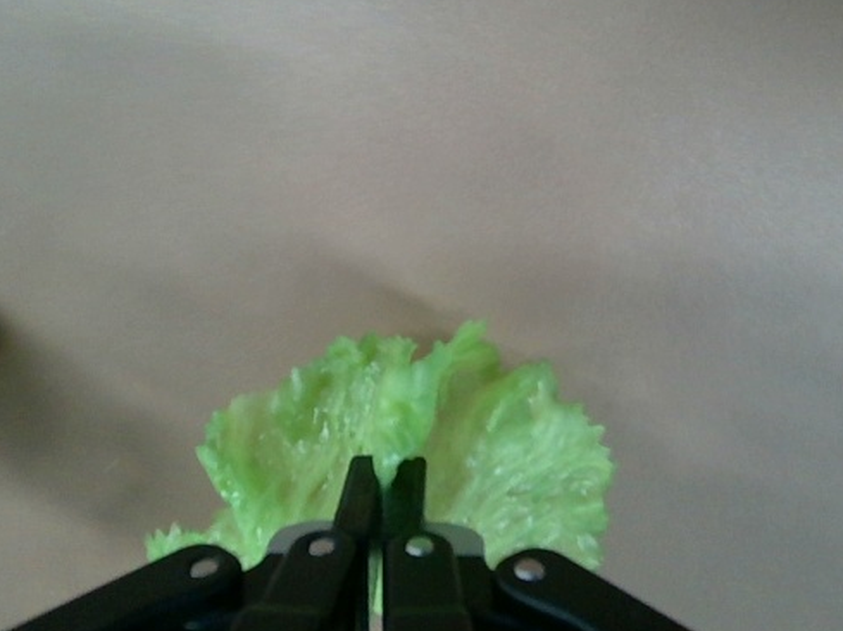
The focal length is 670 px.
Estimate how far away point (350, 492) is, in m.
0.140
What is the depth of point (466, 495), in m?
0.176
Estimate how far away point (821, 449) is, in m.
0.216
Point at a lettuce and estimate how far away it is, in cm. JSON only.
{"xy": [521, 469], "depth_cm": 18.4}
